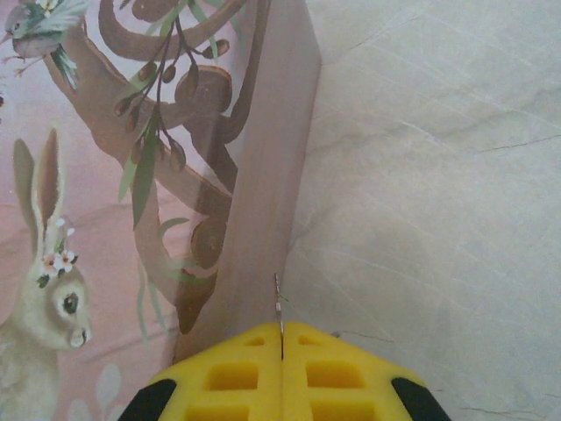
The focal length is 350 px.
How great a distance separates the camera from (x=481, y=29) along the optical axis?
0.142 m

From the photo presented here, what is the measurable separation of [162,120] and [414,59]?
120mm

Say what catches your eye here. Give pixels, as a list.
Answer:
- thin metal key [278,303]

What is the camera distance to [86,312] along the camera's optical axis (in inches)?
2.95

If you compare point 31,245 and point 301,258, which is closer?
point 31,245

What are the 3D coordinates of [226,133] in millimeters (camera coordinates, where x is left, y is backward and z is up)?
(12, -84, 19)

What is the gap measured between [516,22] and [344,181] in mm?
94

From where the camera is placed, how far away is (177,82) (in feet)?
0.257

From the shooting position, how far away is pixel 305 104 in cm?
14.7

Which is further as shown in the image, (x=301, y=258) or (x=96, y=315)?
(x=301, y=258)

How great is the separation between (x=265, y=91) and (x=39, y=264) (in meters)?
0.075

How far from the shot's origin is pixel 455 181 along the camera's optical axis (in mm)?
138

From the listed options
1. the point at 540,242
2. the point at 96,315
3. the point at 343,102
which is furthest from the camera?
the point at 343,102

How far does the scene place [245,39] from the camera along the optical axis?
8.9 cm

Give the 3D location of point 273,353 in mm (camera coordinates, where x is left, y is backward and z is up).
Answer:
(1, -74, -30)

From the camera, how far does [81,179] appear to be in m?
0.079

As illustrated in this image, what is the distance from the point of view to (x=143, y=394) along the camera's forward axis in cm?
6.0

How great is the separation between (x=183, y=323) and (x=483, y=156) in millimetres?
128
